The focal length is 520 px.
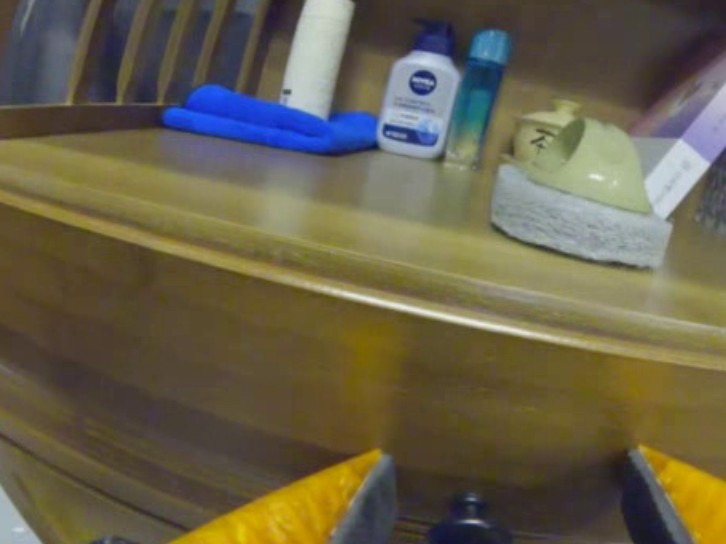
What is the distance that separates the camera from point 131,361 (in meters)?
0.16

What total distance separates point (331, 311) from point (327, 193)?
93mm

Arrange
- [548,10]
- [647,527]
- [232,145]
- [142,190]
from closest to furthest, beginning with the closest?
[647,527] < [142,190] < [232,145] < [548,10]

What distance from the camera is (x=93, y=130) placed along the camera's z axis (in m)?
0.28

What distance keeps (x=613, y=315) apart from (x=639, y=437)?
43mm

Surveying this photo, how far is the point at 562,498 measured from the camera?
134 millimetres

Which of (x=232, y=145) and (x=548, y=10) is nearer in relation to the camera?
(x=232, y=145)

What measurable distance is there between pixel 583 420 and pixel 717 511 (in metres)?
0.05

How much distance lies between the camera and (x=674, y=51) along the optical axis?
1.238 feet

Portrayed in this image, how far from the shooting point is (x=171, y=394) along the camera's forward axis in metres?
0.16

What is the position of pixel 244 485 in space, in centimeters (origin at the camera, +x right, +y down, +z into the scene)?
(-4.6, 8.3, 16.1)

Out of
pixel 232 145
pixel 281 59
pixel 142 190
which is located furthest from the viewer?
pixel 281 59

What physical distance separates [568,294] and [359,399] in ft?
0.22

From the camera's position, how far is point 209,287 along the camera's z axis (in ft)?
0.45

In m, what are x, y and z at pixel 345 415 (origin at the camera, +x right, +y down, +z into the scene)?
(-0.007, 0.046, 0.141)

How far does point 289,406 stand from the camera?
0.14 m

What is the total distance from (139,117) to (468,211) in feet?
0.83

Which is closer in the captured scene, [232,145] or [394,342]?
[394,342]

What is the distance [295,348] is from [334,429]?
0.03 meters

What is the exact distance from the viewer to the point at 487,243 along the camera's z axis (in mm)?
171

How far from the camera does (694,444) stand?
119 mm

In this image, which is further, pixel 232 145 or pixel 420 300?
pixel 232 145

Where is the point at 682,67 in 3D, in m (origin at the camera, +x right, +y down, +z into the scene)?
(0.288, -0.227, 0.380)
